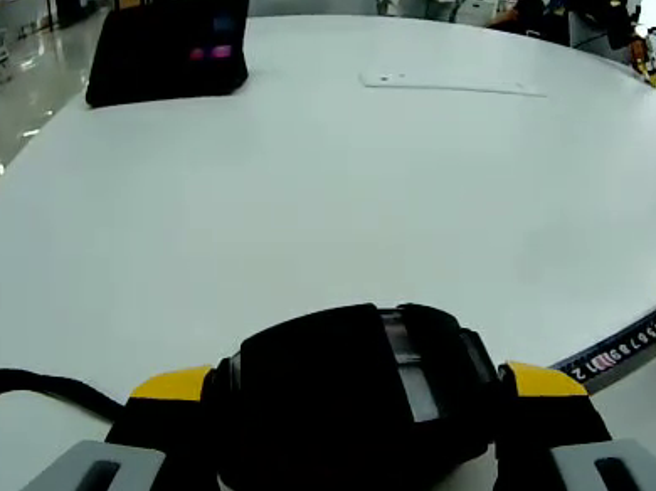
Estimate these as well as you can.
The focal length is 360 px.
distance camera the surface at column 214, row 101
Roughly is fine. 39cm
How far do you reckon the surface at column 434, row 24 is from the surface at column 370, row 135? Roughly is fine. 84cm
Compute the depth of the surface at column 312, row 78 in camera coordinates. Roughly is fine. 45cm
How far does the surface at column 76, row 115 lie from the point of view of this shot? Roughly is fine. 38cm
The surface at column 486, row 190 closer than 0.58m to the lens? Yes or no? yes
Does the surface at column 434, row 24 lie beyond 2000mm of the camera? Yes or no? no
